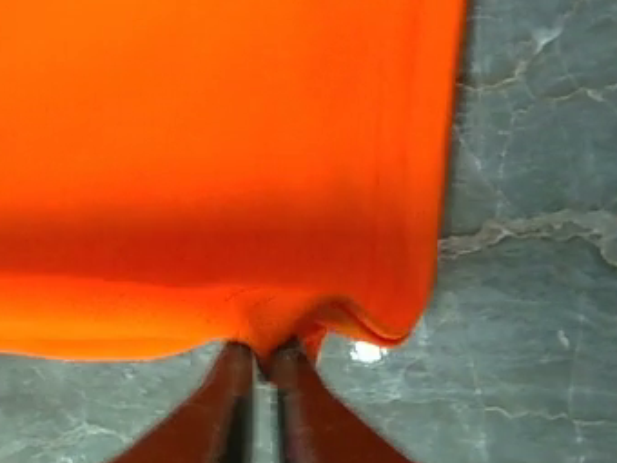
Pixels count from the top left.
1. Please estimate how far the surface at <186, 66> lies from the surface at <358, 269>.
6.9 cm
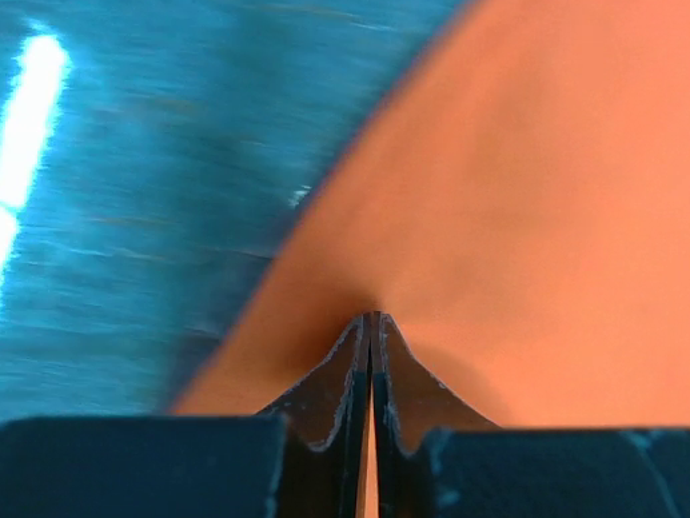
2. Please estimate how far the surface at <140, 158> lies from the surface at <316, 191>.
4.2 cm
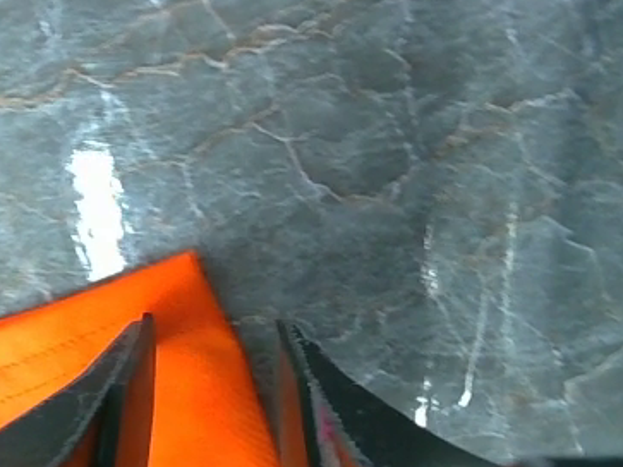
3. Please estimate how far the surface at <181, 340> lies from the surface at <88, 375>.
4.5 cm
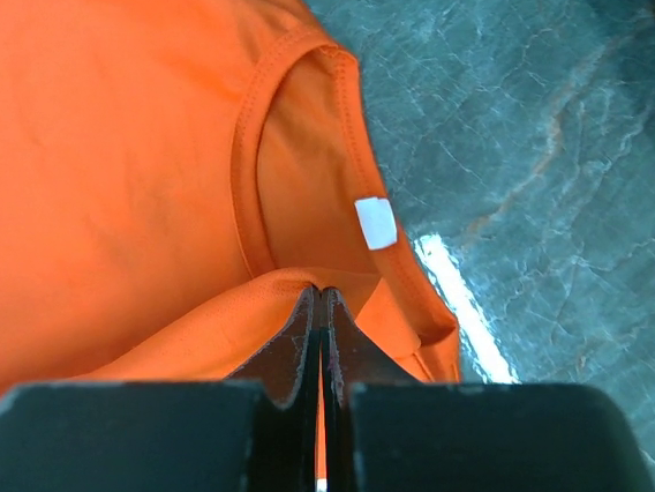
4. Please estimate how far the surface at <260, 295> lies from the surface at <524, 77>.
17.0 cm
